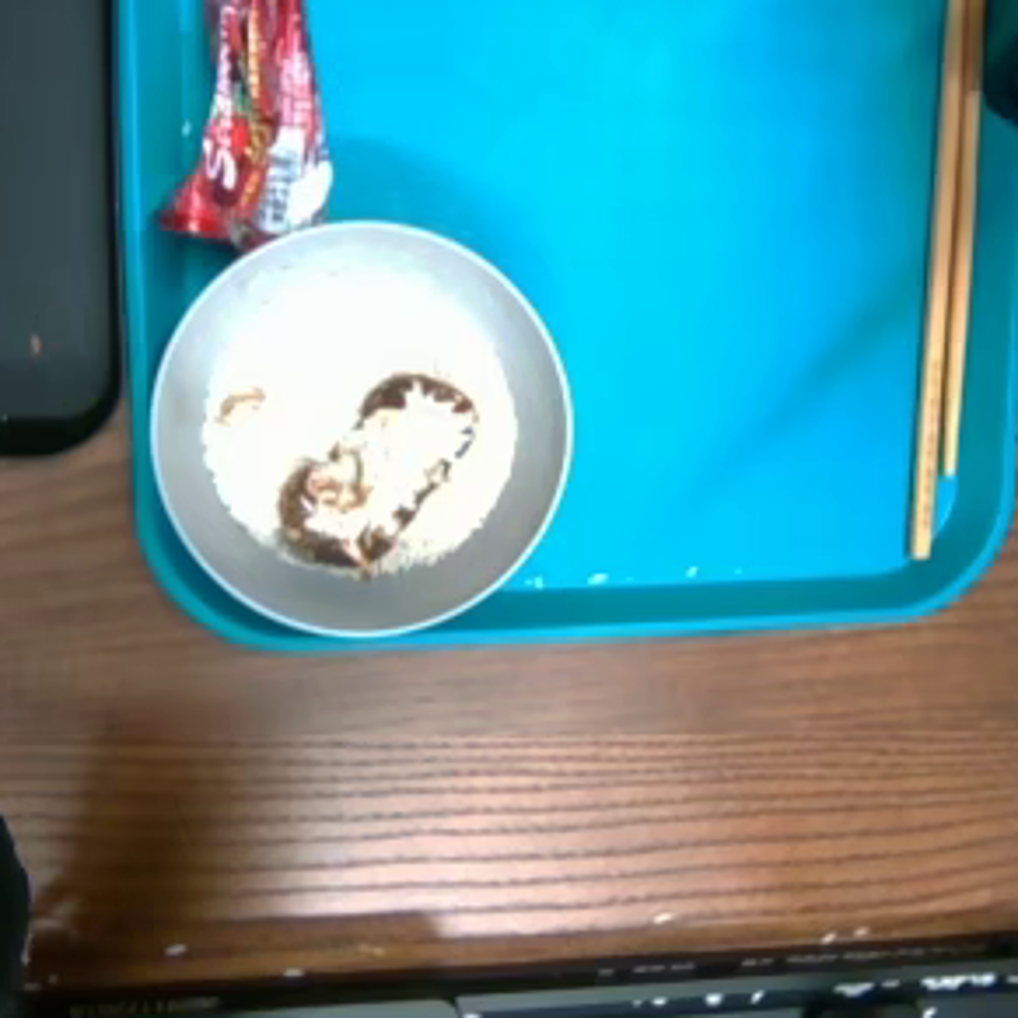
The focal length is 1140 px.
the bowl at pixel (344, 606) est. width	124 mm.
the bowl at pixel (344, 606) ↔ the red wrapper at pixel (253, 194) distance	122 mm.
the red wrapper at pixel (253, 194) depth estimate	316 mm.
